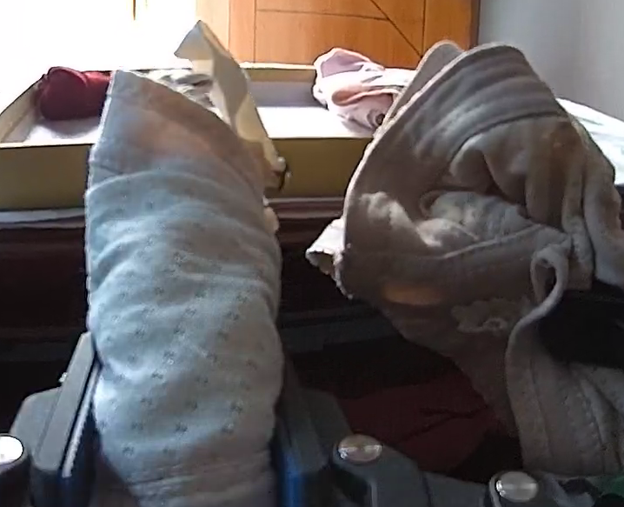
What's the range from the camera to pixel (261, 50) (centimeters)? around 138.8 cm
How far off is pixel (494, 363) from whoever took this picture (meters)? around 0.149 m
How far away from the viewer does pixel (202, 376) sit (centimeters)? around 8.2 cm
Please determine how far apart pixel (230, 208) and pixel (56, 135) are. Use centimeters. around 26.5 cm
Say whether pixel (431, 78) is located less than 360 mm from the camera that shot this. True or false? true
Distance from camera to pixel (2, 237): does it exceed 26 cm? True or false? false
